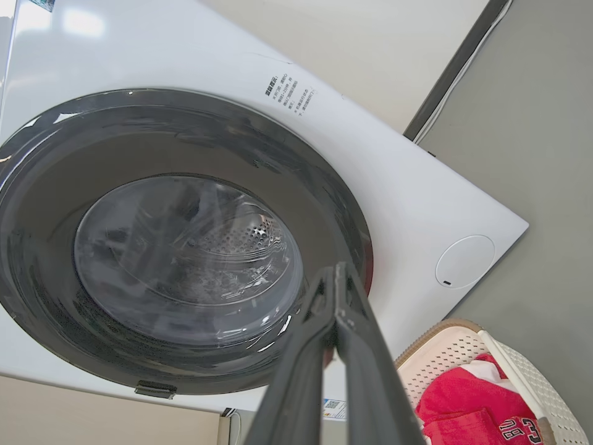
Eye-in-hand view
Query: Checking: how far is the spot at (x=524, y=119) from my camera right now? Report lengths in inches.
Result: Maybe 22.0 inches.
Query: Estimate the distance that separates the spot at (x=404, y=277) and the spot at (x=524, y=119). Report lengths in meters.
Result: Just about 0.428 meters.
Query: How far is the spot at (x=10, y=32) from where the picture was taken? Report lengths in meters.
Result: It's about 0.301 meters away.
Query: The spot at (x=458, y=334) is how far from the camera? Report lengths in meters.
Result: Depth: 0.401 meters.
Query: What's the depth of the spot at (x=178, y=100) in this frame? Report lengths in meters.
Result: 0.297 meters or so.
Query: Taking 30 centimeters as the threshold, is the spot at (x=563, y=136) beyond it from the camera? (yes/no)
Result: yes
